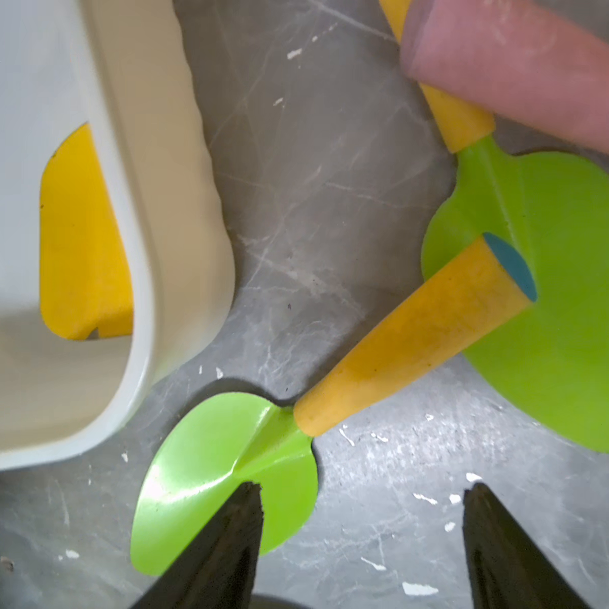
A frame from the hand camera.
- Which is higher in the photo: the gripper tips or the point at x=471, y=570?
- The gripper tips.
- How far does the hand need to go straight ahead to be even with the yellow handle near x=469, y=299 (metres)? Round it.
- 0.03 m.
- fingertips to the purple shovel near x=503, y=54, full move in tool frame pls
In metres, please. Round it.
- 0.04 m to the right, 0.10 m up, 0.04 m forward.
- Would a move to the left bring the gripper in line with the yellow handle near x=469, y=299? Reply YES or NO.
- NO.
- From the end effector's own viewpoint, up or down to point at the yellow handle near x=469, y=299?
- Up.
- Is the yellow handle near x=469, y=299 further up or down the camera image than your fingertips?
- Up.
